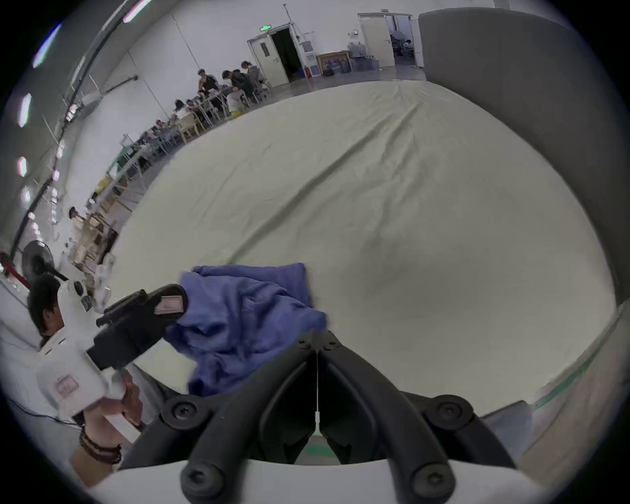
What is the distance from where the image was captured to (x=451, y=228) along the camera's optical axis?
24.2 centimetres

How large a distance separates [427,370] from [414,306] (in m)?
0.080

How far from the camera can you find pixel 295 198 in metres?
0.367

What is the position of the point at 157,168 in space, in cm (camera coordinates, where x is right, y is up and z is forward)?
(-448.6, 238.5, 392.4)

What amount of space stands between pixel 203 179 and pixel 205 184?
6.2 cm

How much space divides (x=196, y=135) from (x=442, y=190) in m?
5.979

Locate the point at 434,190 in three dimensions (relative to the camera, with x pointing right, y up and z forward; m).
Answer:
(0.212, 0.109, 0.288)

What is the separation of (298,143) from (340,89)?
703 millimetres

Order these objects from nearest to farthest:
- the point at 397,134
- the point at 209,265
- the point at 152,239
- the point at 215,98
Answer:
the point at 209,265, the point at 397,134, the point at 152,239, the point at 215,98

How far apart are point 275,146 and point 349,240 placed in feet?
1.476

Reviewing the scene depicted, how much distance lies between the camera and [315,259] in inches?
11.12

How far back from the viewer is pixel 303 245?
0.991 feet

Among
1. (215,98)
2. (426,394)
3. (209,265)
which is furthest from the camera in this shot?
(215,98)

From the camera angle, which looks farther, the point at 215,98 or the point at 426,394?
the point at 215,98

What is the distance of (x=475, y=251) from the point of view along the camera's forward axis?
212mm

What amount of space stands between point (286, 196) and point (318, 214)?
0.096 metres

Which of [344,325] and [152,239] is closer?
[344,325]

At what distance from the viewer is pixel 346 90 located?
2.622 ft

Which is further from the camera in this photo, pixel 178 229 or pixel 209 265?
pixel 178 229

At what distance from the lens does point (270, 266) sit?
28.6 centimetres

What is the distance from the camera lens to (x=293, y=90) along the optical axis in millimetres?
3782

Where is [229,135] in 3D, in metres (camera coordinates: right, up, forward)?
(-0.456, 0.619, 0.838)

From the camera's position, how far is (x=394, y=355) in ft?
0.608
